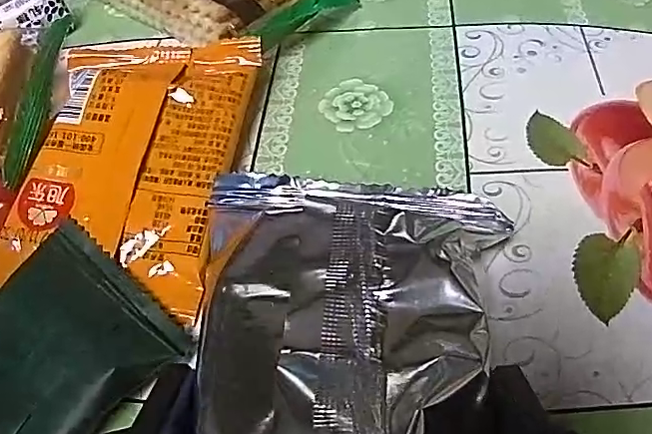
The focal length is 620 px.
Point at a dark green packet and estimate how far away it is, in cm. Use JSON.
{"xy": [70, 335], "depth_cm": 13.2}
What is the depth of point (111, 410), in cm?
12.8
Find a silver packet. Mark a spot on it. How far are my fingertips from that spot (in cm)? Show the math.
Where the fingertips would meet: at (344, 388), depth ~ 12.9 cm
Silver packet: at (347, 331), depth ~ 11.3 cm
Forward = object depth - fingertip depth = 11.3 - 12.9 = -1.6 cm
Right of the fingertips ~ 0.0 cm
Down from the fingertips ~ -1.6 cm
Distance = sqrt(forward**2 + right**2 + down**2) = sqrt((-1.6)**2 + 0.0**2 + (-1.6)**2) = 2.3 cm
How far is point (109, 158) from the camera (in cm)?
16.0
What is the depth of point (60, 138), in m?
0.163
